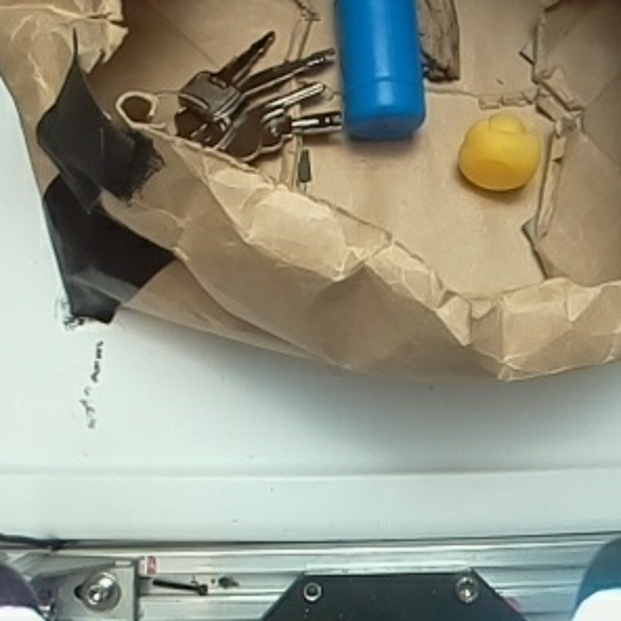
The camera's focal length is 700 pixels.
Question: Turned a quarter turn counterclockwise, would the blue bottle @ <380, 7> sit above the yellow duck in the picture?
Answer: No

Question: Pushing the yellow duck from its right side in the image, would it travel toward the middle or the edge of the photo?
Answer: The middle

